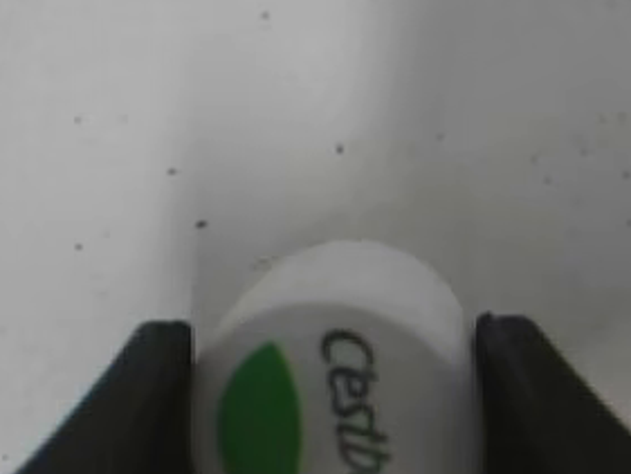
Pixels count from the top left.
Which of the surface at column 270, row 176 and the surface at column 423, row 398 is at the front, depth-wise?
The surface at column 423, row 398
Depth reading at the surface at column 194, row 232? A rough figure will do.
Roughly 130 mm
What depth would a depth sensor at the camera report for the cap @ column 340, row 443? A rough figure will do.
Roughly 109 mm
